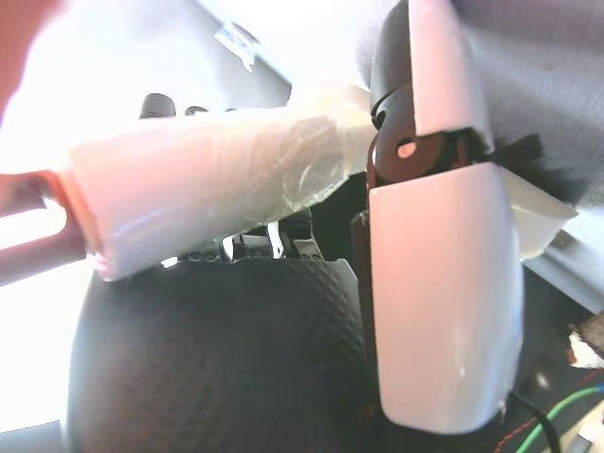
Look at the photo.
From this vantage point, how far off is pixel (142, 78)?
378 millimetres
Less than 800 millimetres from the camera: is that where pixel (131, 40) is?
yes
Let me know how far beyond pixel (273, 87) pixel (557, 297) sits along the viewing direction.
84 millimetres
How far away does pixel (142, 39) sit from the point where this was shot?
353 millimetres
